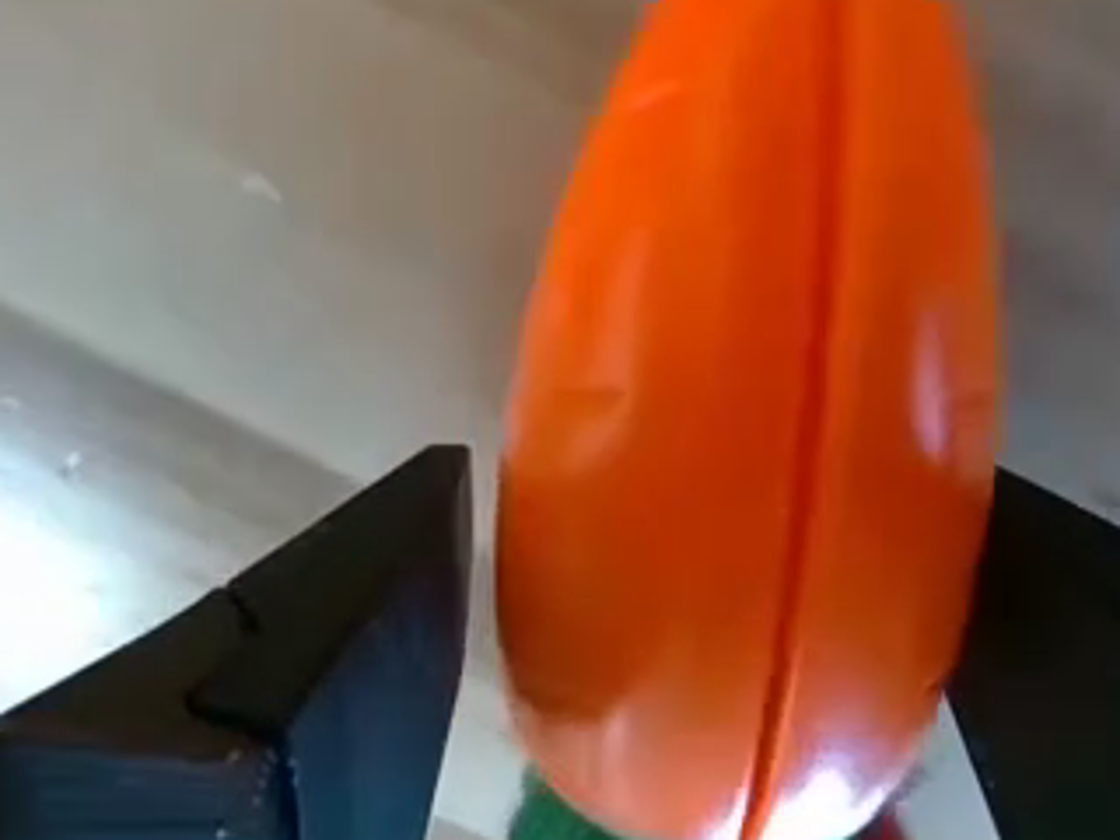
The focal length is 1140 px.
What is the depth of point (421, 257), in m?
0.11
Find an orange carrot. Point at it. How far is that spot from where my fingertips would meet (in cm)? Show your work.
Where the fingertips would meet: at (716, 505), depth ≈ 11.0 cm
Orange carrot: at (761, 369), depth ≈ 7.5 cm
Ahead = object depth - fingertip depth = 7.5 - 11.0 = -3.5 cm
Right of the fingertips ≈ 0.0 cm
Down from the fingertips ≈ -1.5 cm
Straight-line distance = √(ahead² + right² + down²) = √((-3.5)² + 0.0² + (-1.5)²) = 3.8 cm
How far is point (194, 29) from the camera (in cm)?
9.8
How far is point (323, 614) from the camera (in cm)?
7.1
